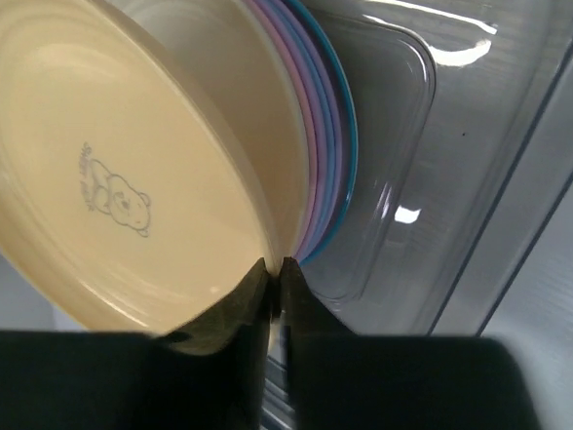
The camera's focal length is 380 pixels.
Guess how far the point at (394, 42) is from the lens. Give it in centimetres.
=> I'd say 20.0 cm.
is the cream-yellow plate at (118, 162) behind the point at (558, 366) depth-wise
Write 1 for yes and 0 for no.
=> 0
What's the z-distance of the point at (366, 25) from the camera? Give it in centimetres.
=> 20.5 cm from the camera.
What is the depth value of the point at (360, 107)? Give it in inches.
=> 8.8 in or so.
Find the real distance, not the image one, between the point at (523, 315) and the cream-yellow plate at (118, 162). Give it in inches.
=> About 9.0 in apart.
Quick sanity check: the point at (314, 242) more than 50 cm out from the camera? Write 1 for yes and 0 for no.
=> 0
